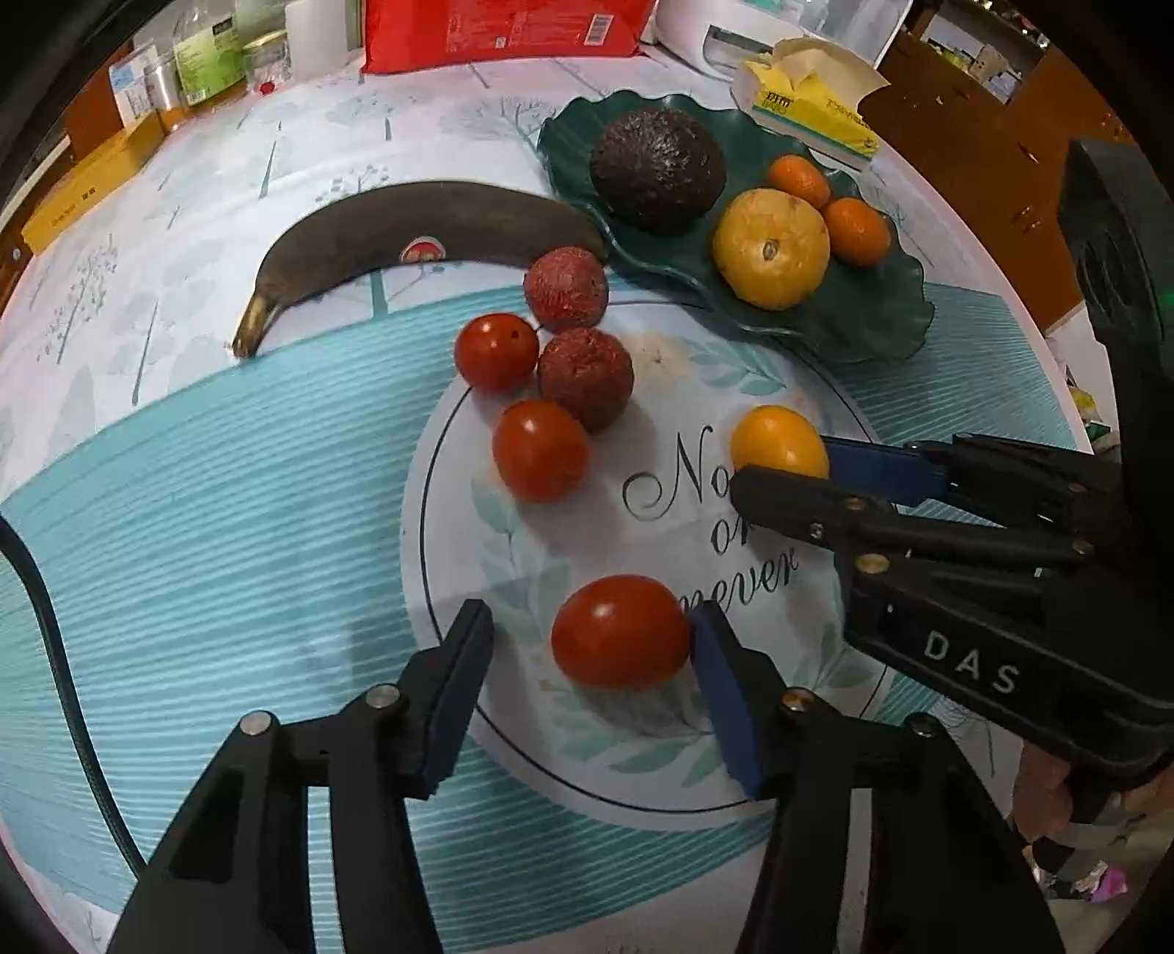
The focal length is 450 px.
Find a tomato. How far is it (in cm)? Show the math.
Pixel: (621, 634)
Edges: (552, 632), (690, 632)
Apparent size = 690 − 552 = 138 px
True size ≈ 3.6 cm
Depth = focal length × true size ÷ apparent size = 450 × 3.6 ÷ 138 = 11.7 cm
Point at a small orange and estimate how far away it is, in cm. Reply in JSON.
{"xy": [858, 233], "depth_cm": 18.7}
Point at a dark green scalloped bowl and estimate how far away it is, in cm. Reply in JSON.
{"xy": [866, 312], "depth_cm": 19.5}
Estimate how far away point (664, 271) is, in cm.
14.7
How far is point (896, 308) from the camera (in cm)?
19.5
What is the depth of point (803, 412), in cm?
17.3
